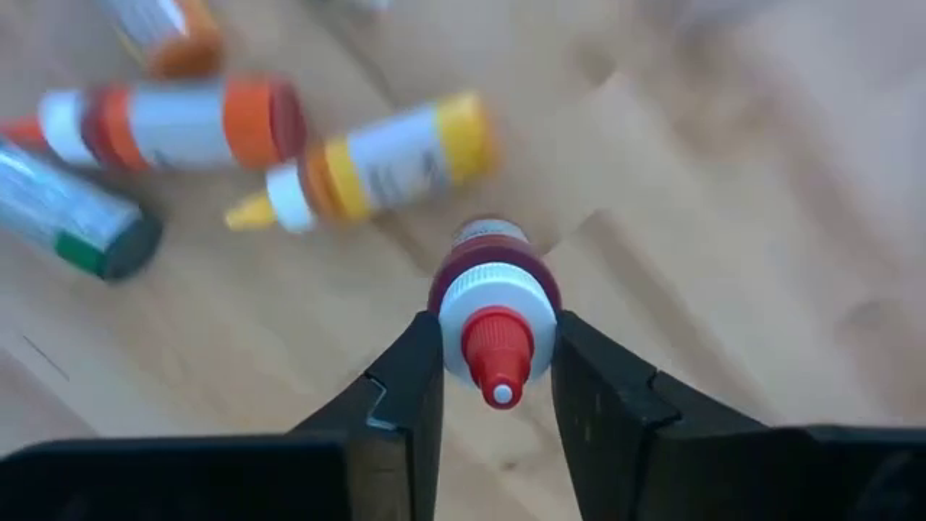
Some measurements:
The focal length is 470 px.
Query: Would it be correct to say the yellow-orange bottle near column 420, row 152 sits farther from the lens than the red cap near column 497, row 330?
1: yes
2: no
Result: 1
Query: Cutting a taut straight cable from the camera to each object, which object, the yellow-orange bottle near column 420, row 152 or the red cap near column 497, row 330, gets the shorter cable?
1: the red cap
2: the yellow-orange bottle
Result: 1
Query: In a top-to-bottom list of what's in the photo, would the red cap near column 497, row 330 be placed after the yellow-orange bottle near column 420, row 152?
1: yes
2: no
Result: 1
